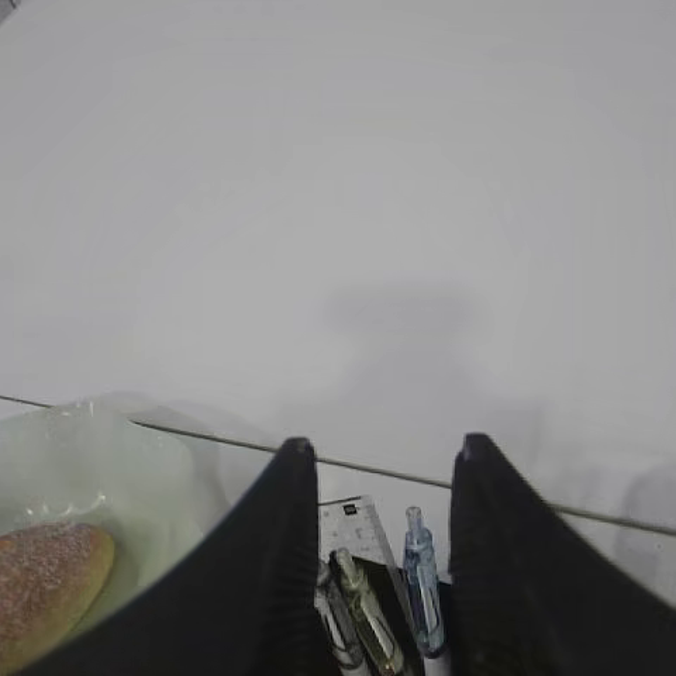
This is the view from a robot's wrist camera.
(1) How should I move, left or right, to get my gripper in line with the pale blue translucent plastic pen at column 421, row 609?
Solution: right
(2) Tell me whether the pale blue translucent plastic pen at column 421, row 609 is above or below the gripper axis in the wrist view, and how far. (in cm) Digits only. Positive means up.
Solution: -17
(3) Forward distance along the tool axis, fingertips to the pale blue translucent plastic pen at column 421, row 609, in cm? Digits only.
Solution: 12
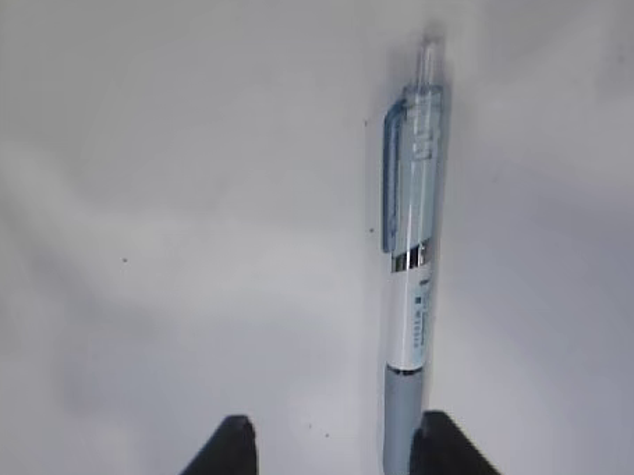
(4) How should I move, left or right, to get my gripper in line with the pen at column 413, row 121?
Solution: right
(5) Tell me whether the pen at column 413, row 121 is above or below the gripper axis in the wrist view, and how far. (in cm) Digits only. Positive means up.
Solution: +4
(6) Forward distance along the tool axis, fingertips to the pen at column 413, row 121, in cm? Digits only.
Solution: 9
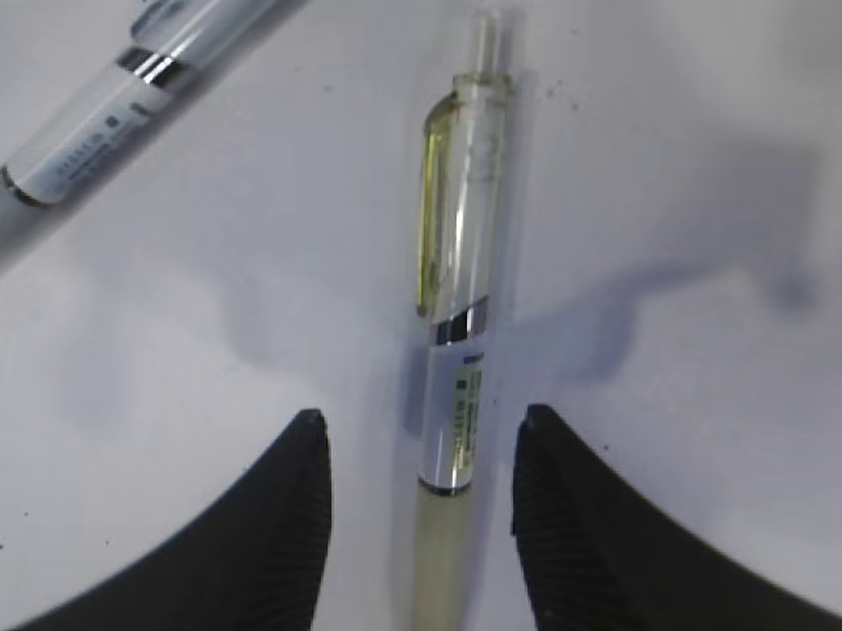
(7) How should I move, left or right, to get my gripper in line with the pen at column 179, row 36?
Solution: left
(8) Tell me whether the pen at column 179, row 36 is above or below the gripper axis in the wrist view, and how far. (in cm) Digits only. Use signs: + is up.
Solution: +7
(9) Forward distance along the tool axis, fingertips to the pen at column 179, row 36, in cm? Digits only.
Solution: 3
